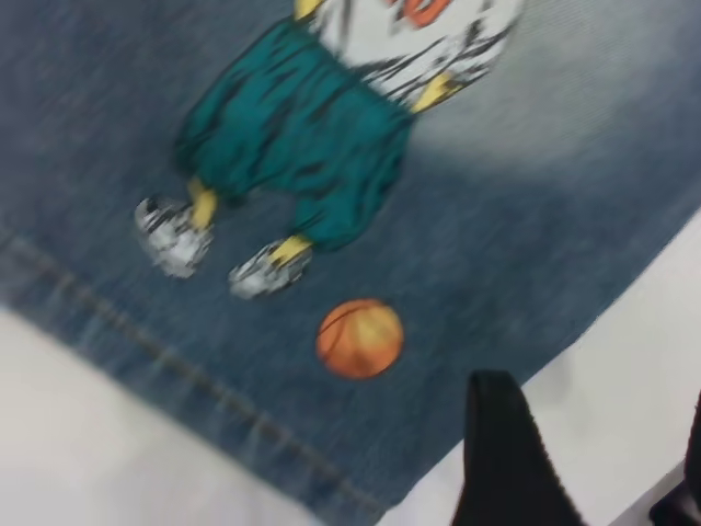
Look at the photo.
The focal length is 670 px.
| pixel (130,269) observed depth (metres) | 0.207 |
| estimated 3D distance, pixel (213,467) to pixel (126,251) (metres) | 0.078 |
| pixel (42,358) depth (from camera) (metres) | 0.209 |
| pixel (546,167) camera distance (metres) | 0.224 |
| depth reading for pixel (195,135) (metres) | 0.202 |
| pixel (252,278) depth estimate (metres) | 0.214 |
| measured distance pixel (252,278) to pixel (130,269) (metres) | 0.037 |
